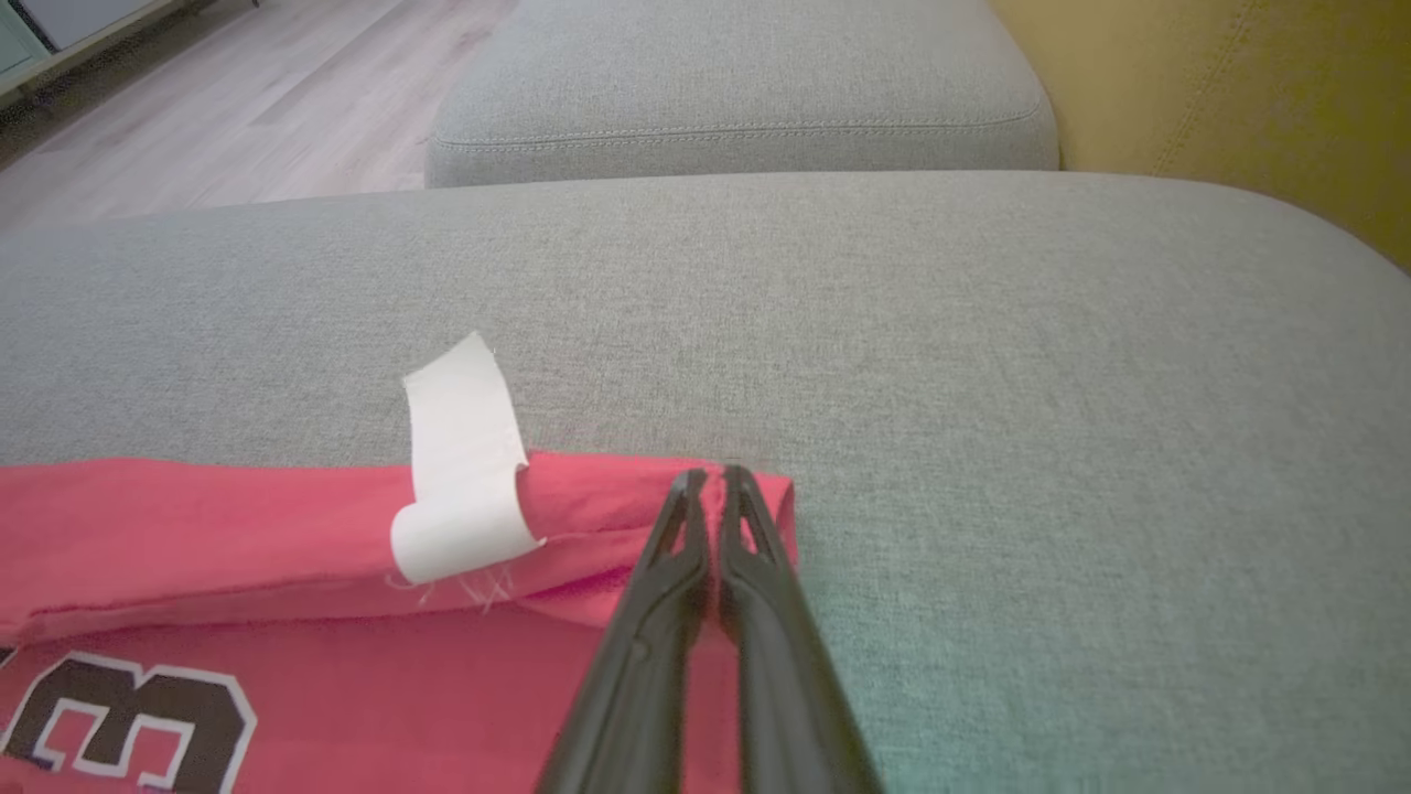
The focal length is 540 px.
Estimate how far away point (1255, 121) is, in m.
0.334
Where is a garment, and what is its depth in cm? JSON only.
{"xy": [453, 663], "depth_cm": 14.2}
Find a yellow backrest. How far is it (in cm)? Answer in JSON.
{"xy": [1231, 92], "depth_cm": 33.1}
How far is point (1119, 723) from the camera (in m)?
0.131
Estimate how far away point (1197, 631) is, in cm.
14.2
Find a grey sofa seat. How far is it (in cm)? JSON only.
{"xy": [614, 86], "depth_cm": 44.0}
